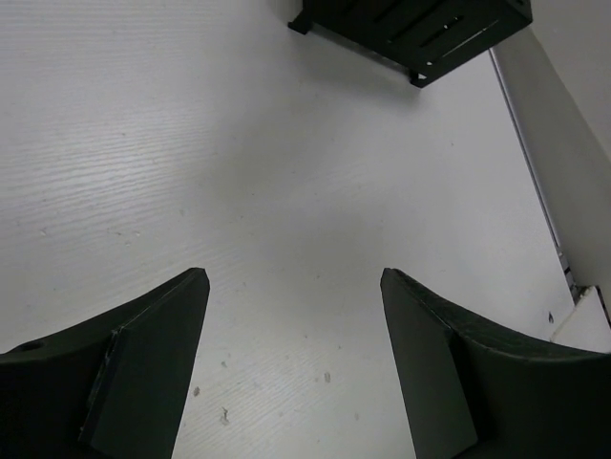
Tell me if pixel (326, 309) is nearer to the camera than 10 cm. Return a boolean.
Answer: false
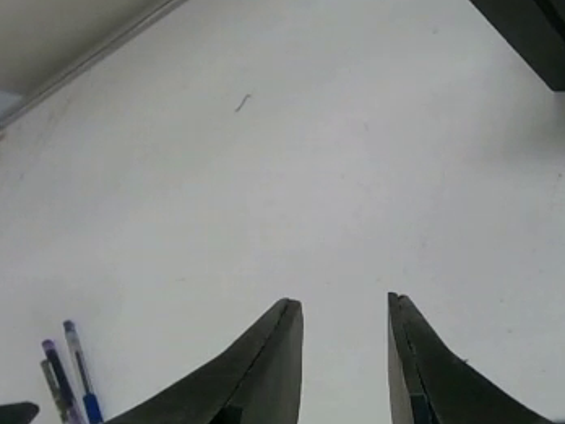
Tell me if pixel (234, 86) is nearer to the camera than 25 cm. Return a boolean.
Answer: false
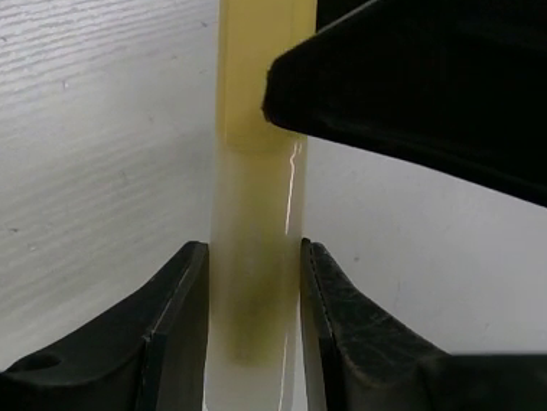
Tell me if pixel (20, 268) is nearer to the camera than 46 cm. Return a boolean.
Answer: true
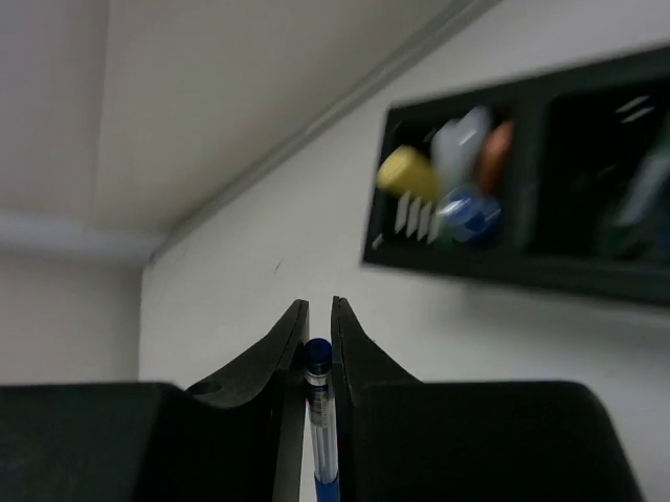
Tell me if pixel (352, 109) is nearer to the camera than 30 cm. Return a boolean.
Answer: false
